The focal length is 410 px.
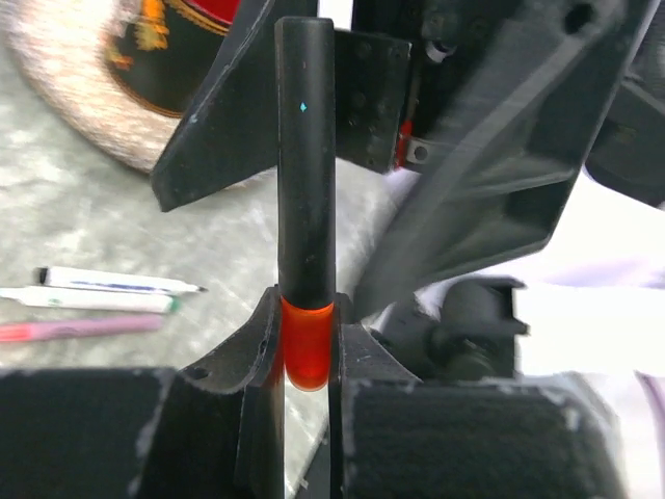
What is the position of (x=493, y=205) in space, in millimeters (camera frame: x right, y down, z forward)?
(48, -14, 120)

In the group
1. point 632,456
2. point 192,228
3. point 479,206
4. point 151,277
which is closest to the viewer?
point 479,206

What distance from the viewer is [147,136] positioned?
350 mm

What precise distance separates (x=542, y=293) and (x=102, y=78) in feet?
1.35

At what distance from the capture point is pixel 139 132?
34.6 cm

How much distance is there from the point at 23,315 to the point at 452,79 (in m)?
0.27

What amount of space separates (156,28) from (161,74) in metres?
0.04

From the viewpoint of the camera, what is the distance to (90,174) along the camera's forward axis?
1.020 feet

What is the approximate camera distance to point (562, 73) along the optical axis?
8.9 centimetres

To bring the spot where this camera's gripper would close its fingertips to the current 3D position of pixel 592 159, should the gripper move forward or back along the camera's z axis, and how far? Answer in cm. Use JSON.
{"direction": "forward", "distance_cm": 4.0}

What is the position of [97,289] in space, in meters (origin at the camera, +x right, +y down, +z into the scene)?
(-0.156, 0.025, 0.268)

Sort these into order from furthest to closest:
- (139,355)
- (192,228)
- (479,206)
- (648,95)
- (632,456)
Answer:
(632,456) > (192,228) > (139,355) > (648,95) > (479,206)

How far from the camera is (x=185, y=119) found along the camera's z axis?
0.13 metres

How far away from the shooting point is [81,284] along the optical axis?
26.4 cm

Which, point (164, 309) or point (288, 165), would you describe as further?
point (164, 309)

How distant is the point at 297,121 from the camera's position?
0.305 feet

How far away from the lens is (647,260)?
563 mm

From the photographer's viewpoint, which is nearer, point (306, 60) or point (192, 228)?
point (306, 60)

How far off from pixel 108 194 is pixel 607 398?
900 millimetres

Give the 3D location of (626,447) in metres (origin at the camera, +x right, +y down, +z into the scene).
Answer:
(0.542, 0.359, 0.740)

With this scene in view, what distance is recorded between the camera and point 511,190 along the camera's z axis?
0.348ft

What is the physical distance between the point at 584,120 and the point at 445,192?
0.05 meters

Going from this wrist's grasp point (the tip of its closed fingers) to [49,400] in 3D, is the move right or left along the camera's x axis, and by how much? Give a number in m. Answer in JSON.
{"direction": "left", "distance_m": 0.017}

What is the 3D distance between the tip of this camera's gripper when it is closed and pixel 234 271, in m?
0.22

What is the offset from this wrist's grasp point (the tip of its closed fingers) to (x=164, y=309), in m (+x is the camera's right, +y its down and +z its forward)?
(-0.115, 0.024, 0.144)

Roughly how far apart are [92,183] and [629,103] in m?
0.34

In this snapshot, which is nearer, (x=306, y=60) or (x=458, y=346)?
(x=306, y=60)
